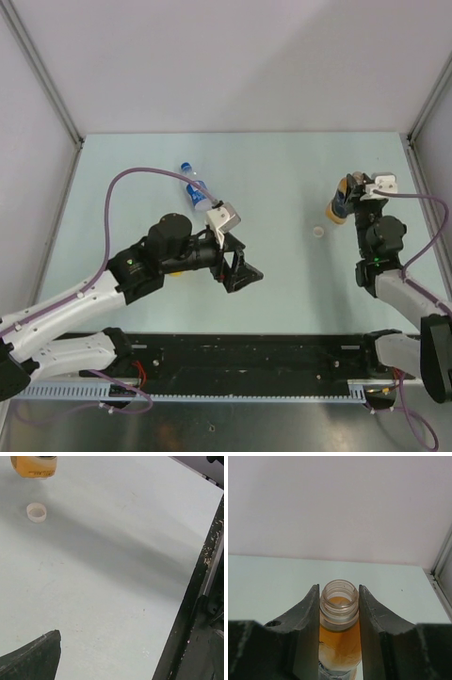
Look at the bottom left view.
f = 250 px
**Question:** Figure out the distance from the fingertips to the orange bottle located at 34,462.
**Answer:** Distance is 14 in.

